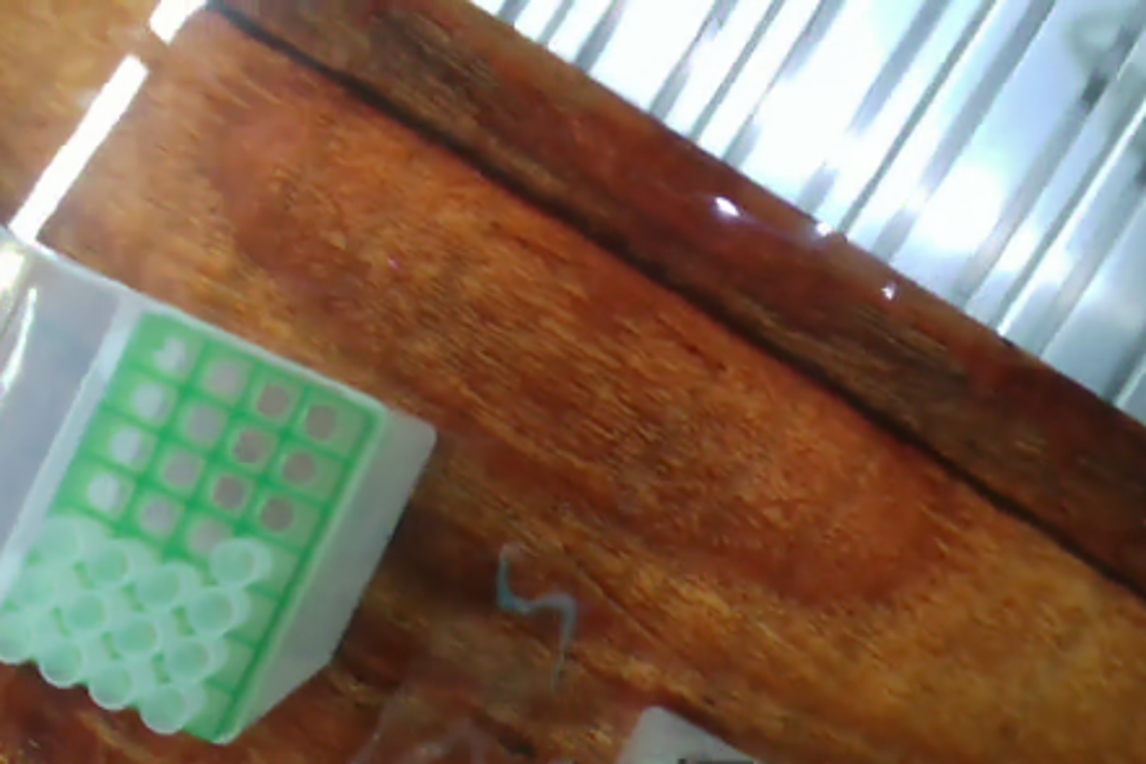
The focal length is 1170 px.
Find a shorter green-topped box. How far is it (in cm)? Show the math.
Location: (209, 479)
Opposite edges: (39, 672), (199, 322)
Size in the image = sqrt((199 - 39)^2 + (672 - 322)^2) = 385 px
Physical size: about 12.3 cm
Depth = focal length * physical size / size in the image = 1170 * 12.3 / 385 = 37.4 cm
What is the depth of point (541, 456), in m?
0.52
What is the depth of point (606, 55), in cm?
52.8
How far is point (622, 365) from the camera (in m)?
0.52
